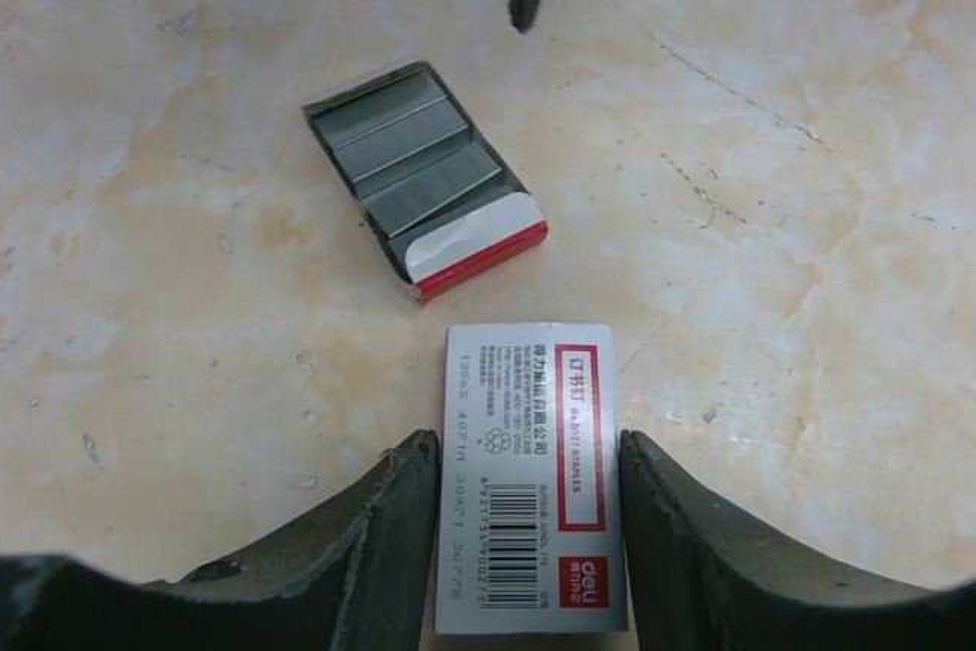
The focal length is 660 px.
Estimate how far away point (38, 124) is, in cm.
19.0
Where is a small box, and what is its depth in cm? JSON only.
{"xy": [451, 211], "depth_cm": 16.9}
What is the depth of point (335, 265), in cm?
17.4
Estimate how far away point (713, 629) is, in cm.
7.5
